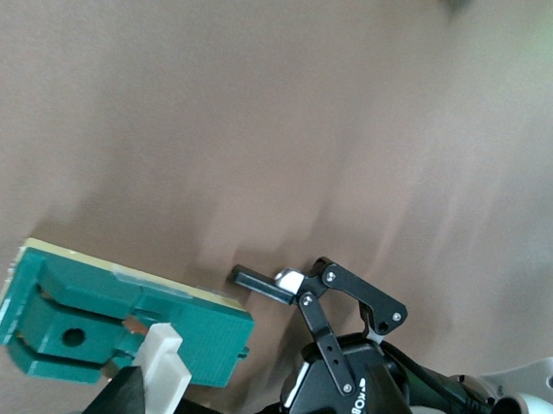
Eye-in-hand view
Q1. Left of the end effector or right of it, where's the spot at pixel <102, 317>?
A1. Hmm, left.

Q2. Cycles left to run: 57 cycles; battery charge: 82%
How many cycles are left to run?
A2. There are 57 cycles left to run.

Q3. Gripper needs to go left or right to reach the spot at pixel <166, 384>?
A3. Looks like left.

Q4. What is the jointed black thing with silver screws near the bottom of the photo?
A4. A robotic gripper

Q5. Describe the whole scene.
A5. A plain brownish surface with soft shadows and faint reflections fills most of the view. At the lower left is a teal plastic object with a pale yellow edge, with a white piece in front of it. Black jointed mechanical parts with screws and cables reach in from the bottom.

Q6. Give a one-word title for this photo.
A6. Robotics

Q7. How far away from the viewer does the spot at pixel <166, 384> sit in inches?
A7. Somewhere near 5.5 inches.

